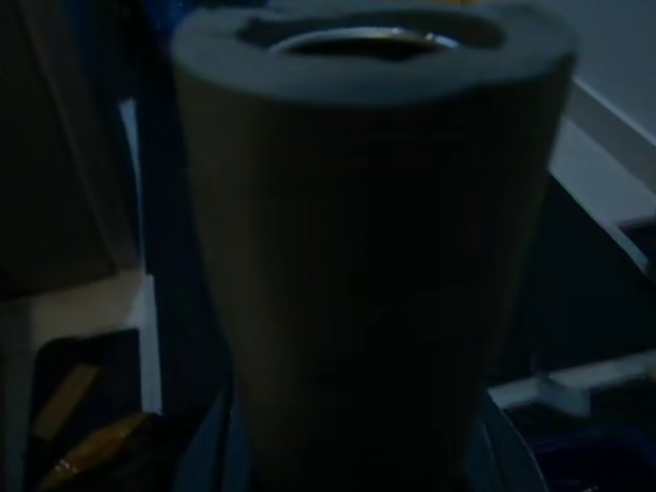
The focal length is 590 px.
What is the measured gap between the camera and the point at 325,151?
2.41 inches

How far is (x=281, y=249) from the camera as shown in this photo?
0.228ft

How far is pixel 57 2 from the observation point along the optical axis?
0.80 metres

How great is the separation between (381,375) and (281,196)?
0.03 meters

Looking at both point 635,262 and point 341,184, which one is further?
point 635,262

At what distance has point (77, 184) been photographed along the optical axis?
98.5 cm

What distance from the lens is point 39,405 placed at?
0.96 m

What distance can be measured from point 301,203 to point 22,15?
35.05 inches

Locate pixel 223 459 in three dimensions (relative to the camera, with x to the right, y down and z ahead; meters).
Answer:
(-0.014, 0.028, 0.079)

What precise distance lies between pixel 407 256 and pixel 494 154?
14 millimetres

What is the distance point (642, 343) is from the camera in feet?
3.48

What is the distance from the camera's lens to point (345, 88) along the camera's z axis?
0.198 ft

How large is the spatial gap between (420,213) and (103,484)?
0.88 meters

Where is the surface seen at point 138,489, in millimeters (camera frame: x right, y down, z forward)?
(-261, 335, 804)

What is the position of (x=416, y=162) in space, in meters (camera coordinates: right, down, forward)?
(0.009, -0.008, 0.062)

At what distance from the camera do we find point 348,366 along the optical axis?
76 millimetres

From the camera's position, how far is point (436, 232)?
6.7cm

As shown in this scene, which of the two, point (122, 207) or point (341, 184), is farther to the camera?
point (122, 207)

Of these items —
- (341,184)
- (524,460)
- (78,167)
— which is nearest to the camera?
(341,184)

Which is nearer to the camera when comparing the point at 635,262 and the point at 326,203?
the point at 326,203

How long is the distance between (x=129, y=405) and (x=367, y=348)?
0.98 meters

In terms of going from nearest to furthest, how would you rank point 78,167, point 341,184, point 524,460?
1. point 341,184
2. point 524,460
3. point 78,167
